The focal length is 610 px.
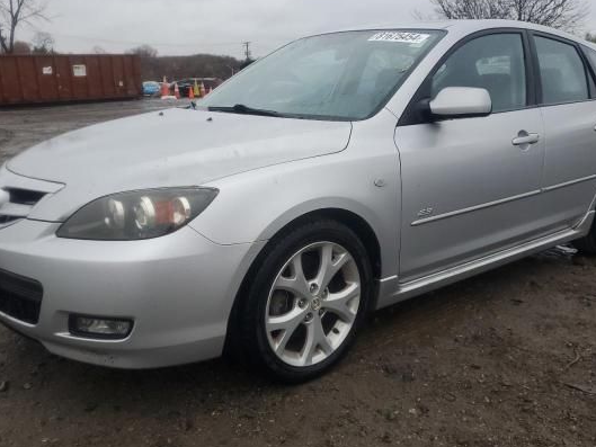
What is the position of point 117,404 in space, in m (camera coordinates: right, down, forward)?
(-0.74, 0.74, 2.49)

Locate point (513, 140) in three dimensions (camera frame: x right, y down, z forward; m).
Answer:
(1.17, -0.45, 3.29)

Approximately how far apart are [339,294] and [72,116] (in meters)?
19.0

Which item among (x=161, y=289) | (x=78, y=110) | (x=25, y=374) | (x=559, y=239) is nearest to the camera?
(x=161, y=289)

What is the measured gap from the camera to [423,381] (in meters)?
2.67

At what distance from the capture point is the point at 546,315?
11.1ft

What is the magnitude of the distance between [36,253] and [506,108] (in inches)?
100

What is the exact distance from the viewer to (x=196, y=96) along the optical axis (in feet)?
104

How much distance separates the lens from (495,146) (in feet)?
10.5

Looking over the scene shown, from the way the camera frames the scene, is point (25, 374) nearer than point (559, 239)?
Yes

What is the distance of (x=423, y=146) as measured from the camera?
2876mm

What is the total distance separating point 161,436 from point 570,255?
3.39 metres

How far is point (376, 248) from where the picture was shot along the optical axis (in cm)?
278

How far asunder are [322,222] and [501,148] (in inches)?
50.2

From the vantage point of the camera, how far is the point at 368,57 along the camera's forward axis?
324cm

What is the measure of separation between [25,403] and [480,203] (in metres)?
2.32

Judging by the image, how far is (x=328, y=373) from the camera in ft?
8.93

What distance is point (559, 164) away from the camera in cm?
360

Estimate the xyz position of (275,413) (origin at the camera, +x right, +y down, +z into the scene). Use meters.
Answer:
(-0.09, 0.76, 2.43)

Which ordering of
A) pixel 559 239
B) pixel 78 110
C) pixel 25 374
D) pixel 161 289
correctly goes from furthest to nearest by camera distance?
1. pixel 78 110
2. pixel 559 239
3. pixel 25 374
4. pixel 161 289

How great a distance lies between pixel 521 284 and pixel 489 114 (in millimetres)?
1277

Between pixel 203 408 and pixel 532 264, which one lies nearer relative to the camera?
pixel 203 408

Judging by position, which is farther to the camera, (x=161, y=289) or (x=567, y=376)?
(x=567, y=376)
